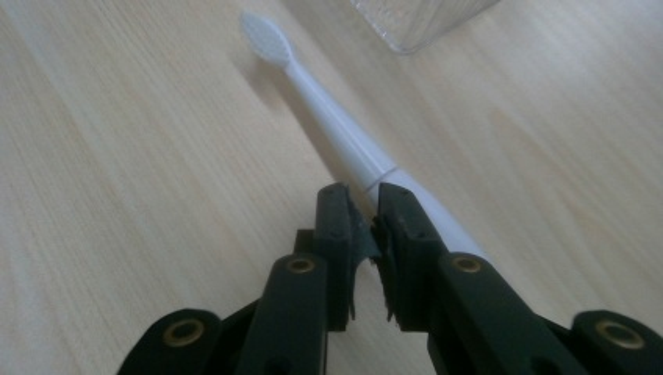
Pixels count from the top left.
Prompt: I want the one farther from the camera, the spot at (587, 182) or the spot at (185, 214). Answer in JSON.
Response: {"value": "spot at (587, 182)"}

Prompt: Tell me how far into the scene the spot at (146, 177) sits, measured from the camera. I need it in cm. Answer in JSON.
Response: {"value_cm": 12.6}

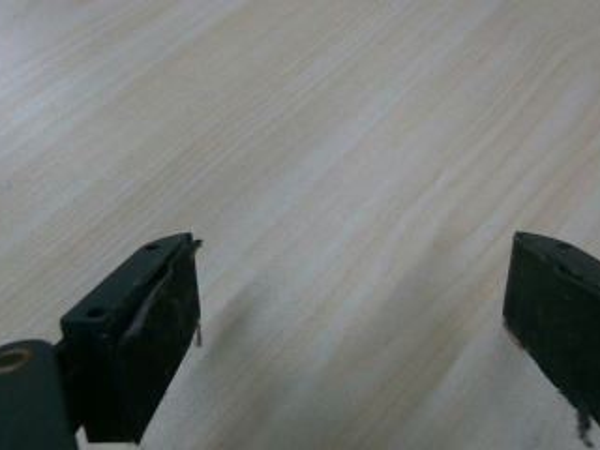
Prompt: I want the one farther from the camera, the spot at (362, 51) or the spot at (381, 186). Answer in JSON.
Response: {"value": "spot at (362, 51)"}

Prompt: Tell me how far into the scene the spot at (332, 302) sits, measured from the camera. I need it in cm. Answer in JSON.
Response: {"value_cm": 11.7}

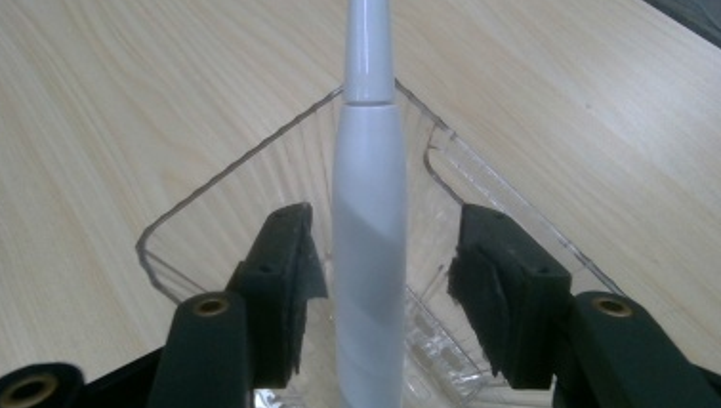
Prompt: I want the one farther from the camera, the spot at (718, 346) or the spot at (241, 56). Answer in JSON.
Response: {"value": "spot at (241, 56)"}

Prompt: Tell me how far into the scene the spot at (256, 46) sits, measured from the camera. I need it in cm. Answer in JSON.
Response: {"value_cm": 29.0}

